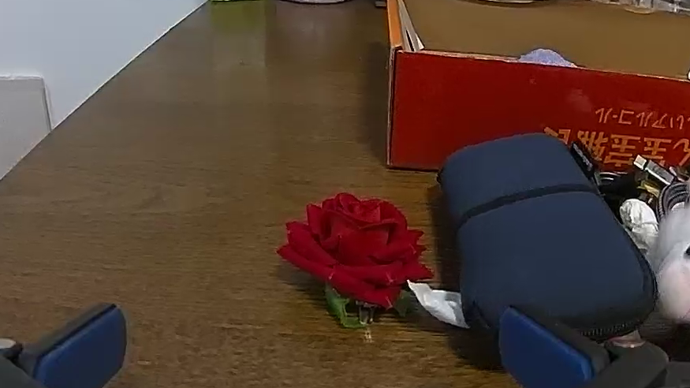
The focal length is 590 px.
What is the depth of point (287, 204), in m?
0.32
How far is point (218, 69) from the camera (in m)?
0.52
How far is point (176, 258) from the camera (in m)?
0.28
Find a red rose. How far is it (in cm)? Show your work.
Position in the image: (359, 245)
Edges: (306, 211), (415, 280)
Apparent size = √((415 - 306)² + (280 - 211)²) = 129 px
Actual size ≈ 5.4 cm
Distance = focal length · actual size / apparent size = 590 · 5.4 / 129 = 24.7 cm
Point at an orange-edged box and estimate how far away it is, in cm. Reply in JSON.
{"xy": [666, 88], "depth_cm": 29.6}
